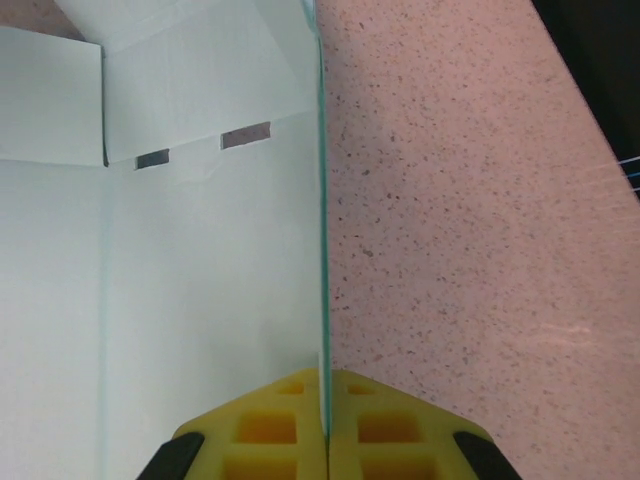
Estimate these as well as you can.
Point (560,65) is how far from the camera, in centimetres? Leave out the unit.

34.8

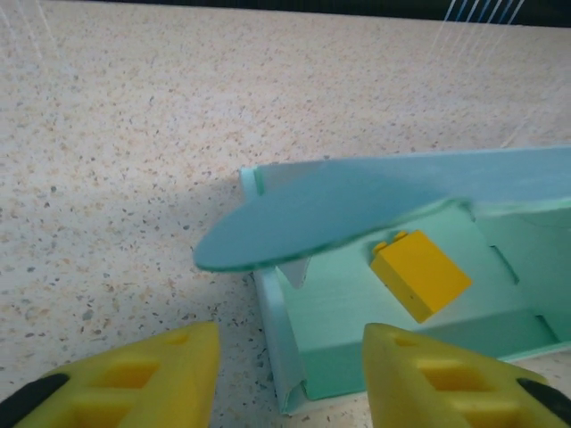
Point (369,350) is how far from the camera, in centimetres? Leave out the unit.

8.7

